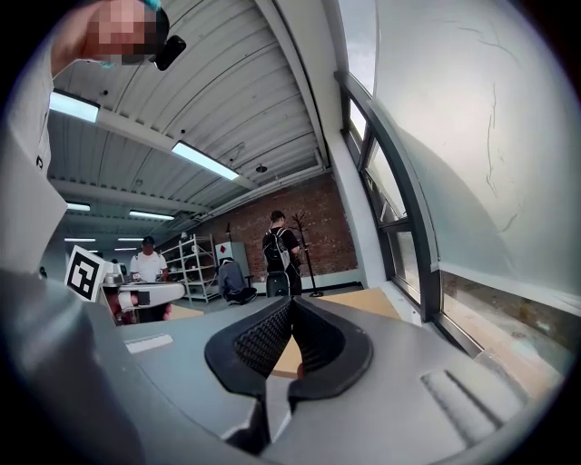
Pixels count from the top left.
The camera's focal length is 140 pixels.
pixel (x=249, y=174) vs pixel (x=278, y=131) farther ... pixel (x=249, y=174)
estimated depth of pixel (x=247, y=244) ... 3.60 metres
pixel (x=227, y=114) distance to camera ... 1.38 metres
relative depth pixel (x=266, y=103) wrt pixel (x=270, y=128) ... -0.45 metres
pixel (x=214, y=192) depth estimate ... 3.36 metres
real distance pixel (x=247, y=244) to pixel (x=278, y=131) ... 2.78 metres
